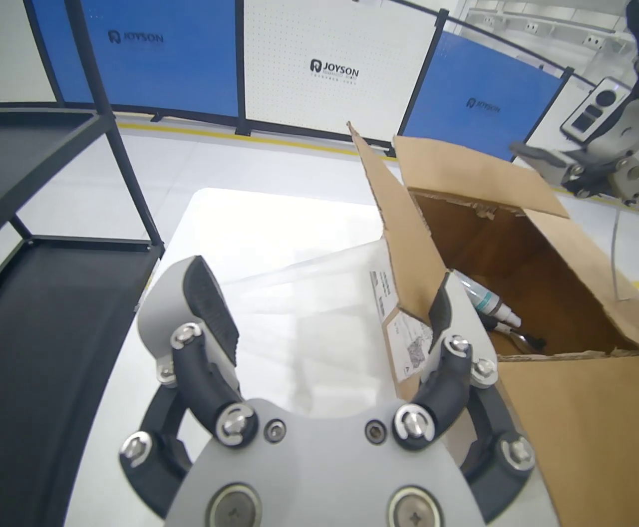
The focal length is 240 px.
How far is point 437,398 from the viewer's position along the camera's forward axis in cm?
6.7

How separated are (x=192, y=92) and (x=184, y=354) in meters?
2.602

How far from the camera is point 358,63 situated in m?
1.919

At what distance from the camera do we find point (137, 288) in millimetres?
576

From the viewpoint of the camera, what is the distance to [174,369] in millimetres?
75

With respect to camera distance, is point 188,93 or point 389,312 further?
point 188,93

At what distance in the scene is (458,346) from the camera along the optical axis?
0.081 metres

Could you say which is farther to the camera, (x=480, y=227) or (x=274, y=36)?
(x=274, y=36)

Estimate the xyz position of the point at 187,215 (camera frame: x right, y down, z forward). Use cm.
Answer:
(-25.6, -9.0, 43.7)

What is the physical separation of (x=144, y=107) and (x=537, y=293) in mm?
2859

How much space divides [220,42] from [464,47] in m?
1.987

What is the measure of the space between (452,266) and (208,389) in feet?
1.540

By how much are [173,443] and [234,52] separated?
2.499 metres

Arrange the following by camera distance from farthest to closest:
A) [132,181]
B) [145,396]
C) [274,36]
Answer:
[274,36] → [132,181] → [145,396]

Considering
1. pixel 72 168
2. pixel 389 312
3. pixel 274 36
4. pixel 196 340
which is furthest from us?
pixel 274 36

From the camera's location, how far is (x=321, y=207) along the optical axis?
0.529m

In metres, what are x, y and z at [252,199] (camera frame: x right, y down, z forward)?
(-0.153, -0.137, 0.504)

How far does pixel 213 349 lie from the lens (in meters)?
0.086

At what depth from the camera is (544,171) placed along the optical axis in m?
0.176

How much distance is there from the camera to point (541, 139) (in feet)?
8.319

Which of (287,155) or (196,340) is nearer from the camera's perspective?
(196,340)

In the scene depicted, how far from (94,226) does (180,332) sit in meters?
1.573

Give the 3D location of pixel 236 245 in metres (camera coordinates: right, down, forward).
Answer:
(-0.153, -0.031, 0.411)
